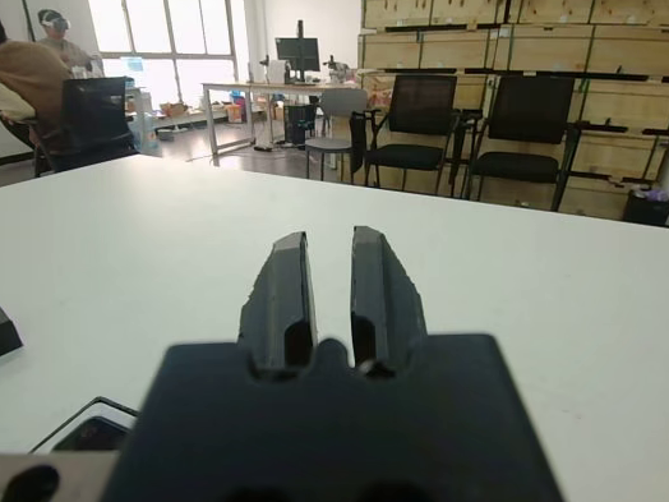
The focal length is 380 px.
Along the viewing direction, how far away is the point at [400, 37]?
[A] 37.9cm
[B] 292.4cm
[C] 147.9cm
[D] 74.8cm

B

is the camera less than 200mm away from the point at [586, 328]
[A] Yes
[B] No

B

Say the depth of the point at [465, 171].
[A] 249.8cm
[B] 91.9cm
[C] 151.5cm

A

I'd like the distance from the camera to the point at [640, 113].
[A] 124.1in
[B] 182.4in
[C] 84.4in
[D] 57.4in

C

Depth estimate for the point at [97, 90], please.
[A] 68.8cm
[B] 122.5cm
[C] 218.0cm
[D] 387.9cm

C

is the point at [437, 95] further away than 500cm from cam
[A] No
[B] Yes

A

